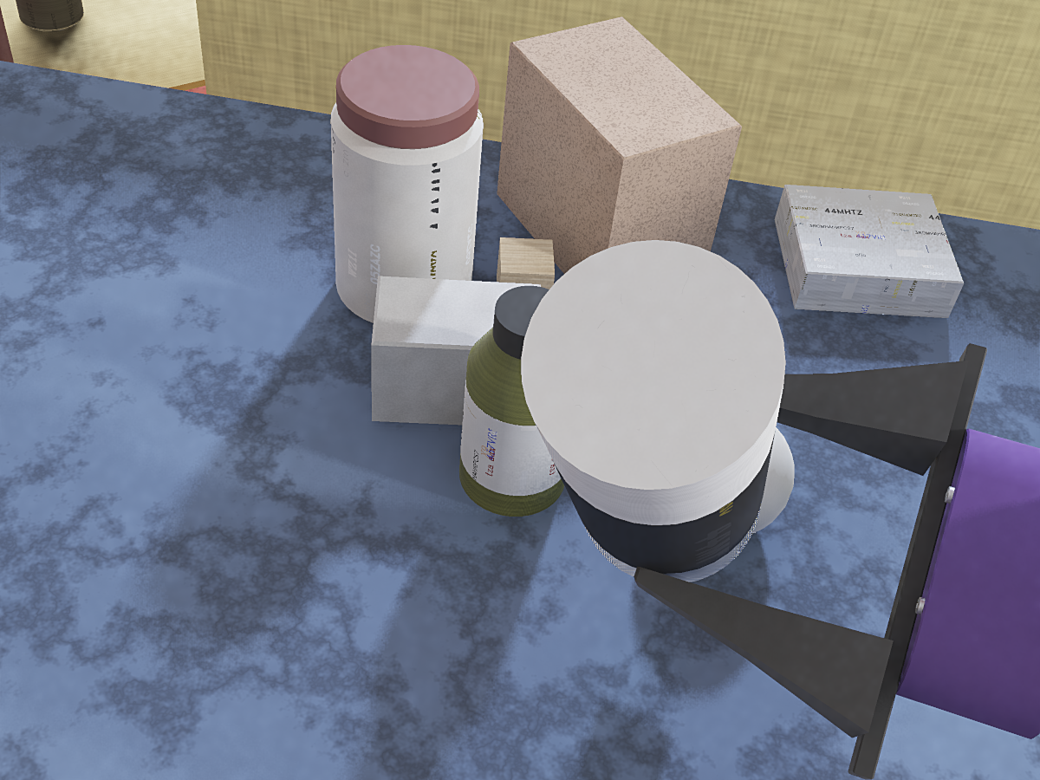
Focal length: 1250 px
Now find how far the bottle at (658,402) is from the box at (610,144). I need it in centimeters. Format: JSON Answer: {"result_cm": 32.4}
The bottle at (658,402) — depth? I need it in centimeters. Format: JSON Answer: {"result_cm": 28.2}
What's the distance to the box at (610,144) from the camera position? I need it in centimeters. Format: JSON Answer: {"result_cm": 58.4}
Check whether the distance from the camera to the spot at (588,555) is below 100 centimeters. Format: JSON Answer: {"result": true}
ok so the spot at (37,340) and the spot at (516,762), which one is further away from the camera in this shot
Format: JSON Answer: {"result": "spot at (37,340)"}
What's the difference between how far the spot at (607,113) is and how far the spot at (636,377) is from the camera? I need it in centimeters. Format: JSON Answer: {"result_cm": 31.7}
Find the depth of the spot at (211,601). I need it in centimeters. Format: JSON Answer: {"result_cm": 51.1}
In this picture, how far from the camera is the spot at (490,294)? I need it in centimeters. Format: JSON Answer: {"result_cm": 57.4}
